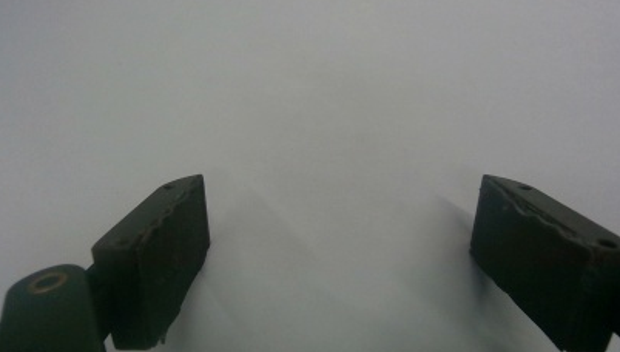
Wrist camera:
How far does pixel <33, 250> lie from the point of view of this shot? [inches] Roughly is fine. Approx. 4 inches
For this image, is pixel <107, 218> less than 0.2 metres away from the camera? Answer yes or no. Yes
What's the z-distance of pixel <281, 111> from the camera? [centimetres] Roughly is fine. Approx. 12 centimetres
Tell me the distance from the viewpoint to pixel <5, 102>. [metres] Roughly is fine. Approx. 0.12 metres
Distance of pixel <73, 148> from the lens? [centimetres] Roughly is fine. Approx. 11 centimetres
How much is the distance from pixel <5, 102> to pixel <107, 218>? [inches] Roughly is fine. Approx. 3 inches
